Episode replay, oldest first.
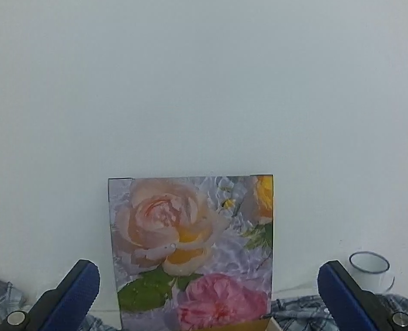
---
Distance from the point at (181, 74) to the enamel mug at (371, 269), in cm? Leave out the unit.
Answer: 59.7
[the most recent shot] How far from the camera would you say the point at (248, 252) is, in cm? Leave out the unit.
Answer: 46.4
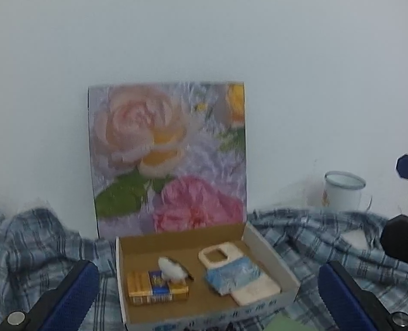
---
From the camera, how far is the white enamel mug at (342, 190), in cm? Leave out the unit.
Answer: 53.5
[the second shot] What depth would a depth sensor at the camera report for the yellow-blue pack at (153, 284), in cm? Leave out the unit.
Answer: 34.0
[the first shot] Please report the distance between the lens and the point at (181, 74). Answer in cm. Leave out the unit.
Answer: 44.3
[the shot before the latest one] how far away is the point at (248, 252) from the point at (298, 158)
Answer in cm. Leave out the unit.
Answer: 21.5
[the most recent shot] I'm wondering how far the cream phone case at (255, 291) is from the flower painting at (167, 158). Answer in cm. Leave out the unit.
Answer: 27.7
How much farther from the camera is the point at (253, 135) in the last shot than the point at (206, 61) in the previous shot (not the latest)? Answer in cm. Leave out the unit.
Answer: 12.3
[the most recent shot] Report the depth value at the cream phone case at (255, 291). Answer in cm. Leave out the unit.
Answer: 34.9
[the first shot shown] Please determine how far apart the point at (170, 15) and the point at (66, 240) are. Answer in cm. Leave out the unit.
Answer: 45.8
